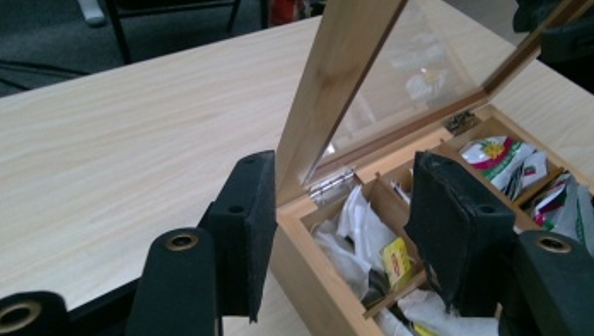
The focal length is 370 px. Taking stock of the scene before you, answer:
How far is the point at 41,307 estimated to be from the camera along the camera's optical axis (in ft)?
0.189

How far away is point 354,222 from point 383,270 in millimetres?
34

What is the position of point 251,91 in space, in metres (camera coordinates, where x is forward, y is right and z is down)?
(0.414, -0.050, -0.085)

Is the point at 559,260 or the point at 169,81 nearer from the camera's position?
the point at 559,260

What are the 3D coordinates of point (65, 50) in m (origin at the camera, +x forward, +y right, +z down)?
(1.425, -0.871, -0.445)

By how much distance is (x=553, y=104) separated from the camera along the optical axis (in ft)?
1.493

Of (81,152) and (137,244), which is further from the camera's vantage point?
(81,152)

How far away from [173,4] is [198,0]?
0.069 m

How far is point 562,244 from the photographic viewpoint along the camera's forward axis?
0.065 meters

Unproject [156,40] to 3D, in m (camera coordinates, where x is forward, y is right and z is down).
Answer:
(1.519, -0.569, -0.520)

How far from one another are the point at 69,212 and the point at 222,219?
0.281m

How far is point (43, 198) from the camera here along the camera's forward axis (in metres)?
0.305

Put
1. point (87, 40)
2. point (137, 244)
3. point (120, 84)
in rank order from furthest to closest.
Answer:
point (87, 40) > point (120, 84) > point (137, 244)

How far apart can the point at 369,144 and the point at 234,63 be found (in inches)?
9.80

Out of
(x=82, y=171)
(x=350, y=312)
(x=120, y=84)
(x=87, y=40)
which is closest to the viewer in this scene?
(x=350, y=312)

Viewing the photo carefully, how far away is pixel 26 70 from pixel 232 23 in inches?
30.35

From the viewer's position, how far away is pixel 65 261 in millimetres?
275

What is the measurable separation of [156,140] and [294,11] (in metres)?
1.399

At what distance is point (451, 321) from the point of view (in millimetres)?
199

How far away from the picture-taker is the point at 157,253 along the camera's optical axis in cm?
6.8

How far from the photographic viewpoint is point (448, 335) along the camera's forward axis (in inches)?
7.64

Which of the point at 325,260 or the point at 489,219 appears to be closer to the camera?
the point at 489,219

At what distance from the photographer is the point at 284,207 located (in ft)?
0.769
